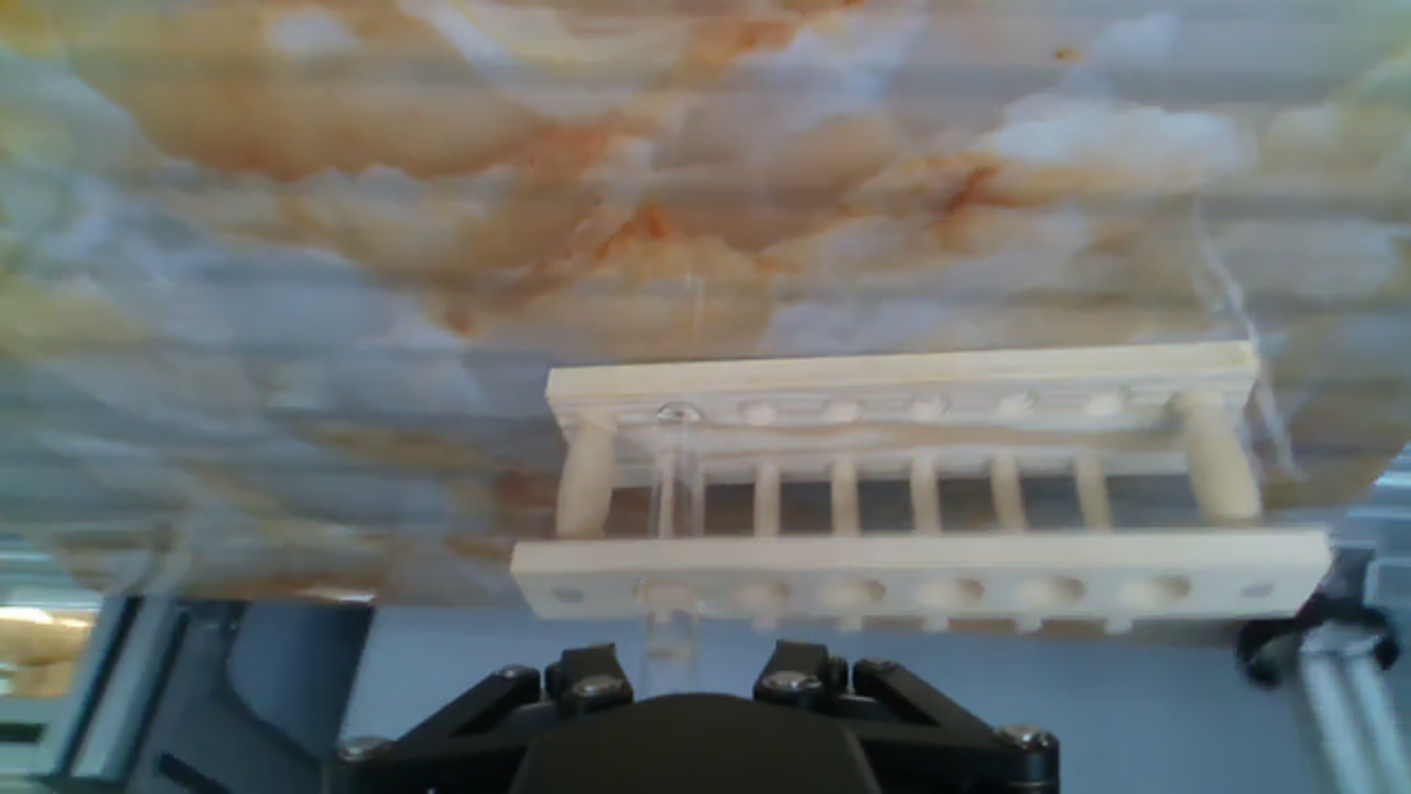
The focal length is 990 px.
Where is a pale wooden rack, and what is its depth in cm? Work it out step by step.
Location: (1094, 411)
Edges: (558, 511), (1254, 483)
Size in pixels = sqrt((1254 - 558)^2 + (511 - 483)^2) = 697 px
Physical size: about 21.3 cm
Depth = focal length * physical size / size in pixels = 990 * 21.3 / 697 = 30.3 cm
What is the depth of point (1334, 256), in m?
0.29
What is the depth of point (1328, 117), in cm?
25.1
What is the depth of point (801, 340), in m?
0.33
